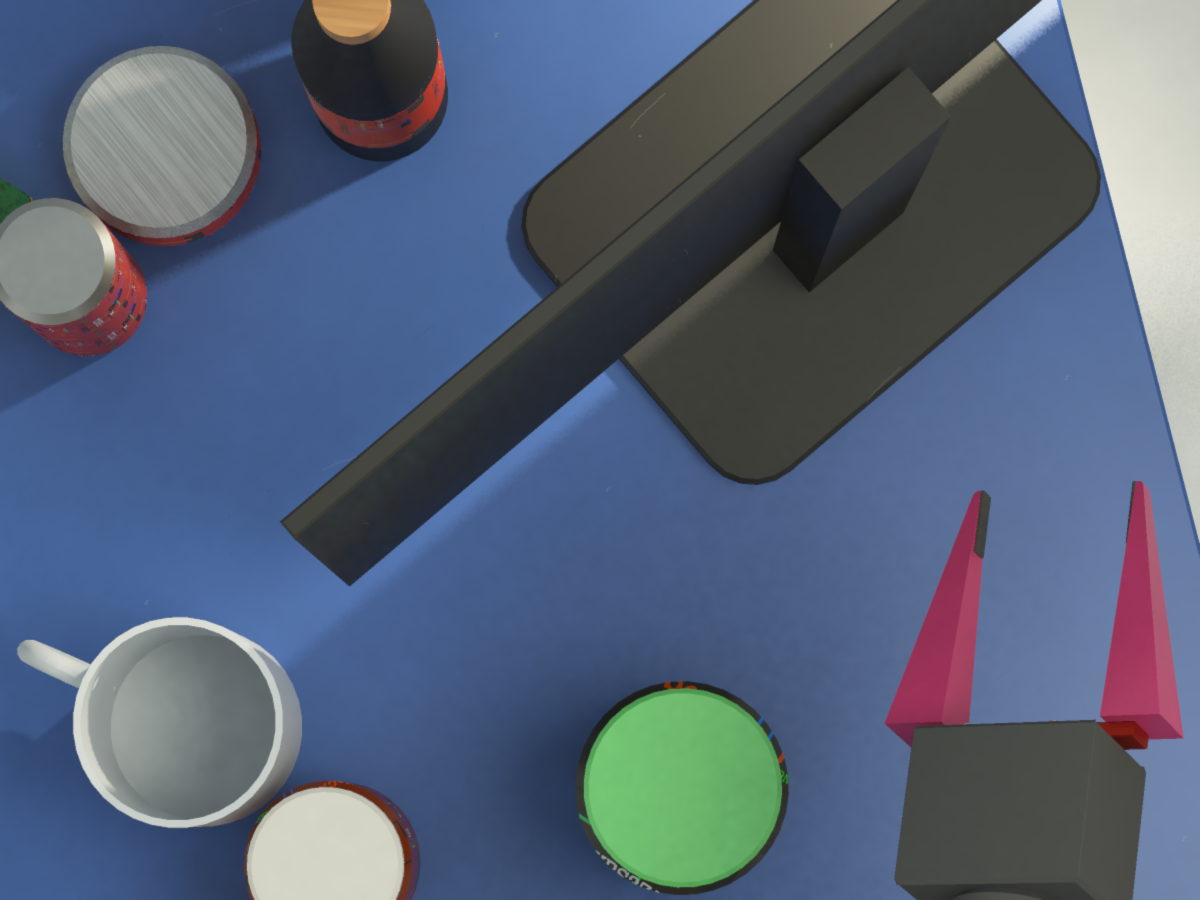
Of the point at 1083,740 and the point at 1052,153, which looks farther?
the point at 1052,153

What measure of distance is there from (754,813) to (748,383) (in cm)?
23.3

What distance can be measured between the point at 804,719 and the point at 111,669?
0.306m

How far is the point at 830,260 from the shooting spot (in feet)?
6.086

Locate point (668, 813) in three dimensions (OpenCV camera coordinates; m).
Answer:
(0.028, 0.148, 1.777)

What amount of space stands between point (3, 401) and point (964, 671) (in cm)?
51.7

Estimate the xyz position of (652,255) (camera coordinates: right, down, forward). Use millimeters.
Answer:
(19, -71, 1587)

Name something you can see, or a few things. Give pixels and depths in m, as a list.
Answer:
- can [162,145]: 1.912 m

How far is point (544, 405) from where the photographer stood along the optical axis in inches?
70.37

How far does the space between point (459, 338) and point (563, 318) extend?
0.395 metres

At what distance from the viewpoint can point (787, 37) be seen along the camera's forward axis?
6.369ft

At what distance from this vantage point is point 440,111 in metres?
1.923

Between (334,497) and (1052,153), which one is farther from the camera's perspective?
(1052,153)

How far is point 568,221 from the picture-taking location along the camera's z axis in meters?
1.935

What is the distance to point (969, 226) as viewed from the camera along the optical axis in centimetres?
193.4

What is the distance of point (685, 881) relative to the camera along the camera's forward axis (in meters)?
1.774

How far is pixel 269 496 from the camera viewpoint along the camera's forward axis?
1935 mm
